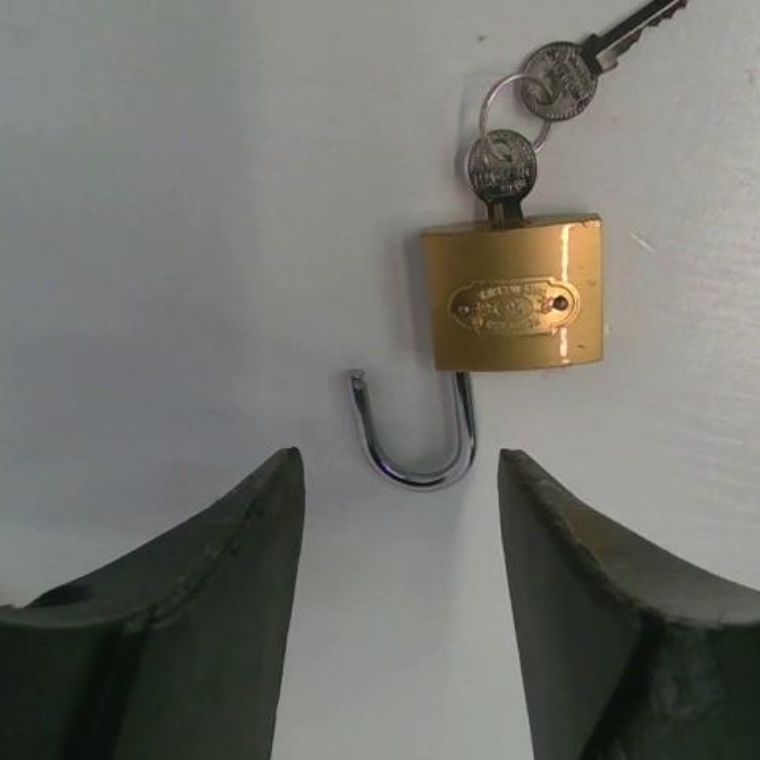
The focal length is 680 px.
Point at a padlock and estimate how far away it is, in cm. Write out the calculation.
Position in the image: (513, 273)
Edges: (430, 302), (602, 287)
Size in pixels = √((602 − 430)² + (302 − 287)²) = 173 px
Physical size ≈ 3.6 cm
Depth = focal length × physical size / size in pixels = 680 × 3.6 / 173 = 14.2 cm
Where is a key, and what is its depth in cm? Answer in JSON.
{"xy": [569, 64], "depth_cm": 13.3}
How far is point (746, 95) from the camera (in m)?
0.132
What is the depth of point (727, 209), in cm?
14.1
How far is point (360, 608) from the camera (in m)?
0.198
